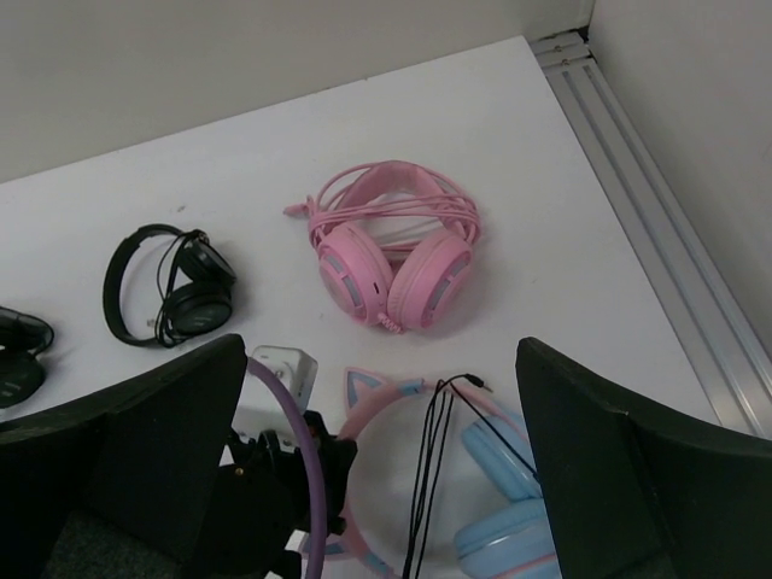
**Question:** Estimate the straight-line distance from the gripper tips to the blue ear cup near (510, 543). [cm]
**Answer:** 26.8 centimeters

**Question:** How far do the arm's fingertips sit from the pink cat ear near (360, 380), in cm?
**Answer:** 32.7 centimeters

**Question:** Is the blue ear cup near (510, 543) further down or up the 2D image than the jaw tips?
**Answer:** down

